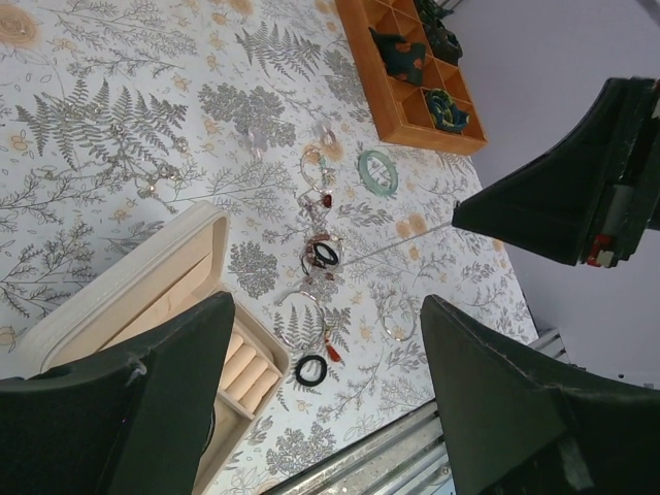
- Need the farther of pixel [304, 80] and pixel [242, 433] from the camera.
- pixel [304, 80]
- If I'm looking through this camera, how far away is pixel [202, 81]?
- 18.5 inches
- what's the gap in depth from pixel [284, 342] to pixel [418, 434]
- 2.8 inches
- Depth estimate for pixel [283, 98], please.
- 21.4 inches
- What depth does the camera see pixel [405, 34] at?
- 30.0 inches
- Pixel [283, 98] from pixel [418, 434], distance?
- 18.5 inches
